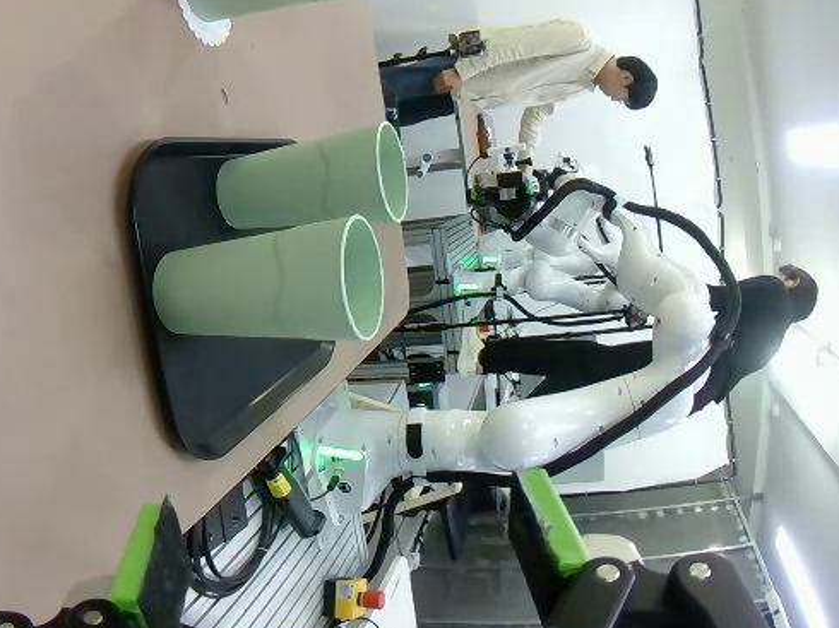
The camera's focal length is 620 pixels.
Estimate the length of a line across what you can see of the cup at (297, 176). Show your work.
Actual span ≈ 16.4 cm
Edges: (217, 180), (405, 171)
Span in the image = sqrt((405 - 217)^2 + (180 - 171)^2) = 188 px
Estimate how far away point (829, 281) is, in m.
3.071
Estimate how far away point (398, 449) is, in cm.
94.1
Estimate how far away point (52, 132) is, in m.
0.361
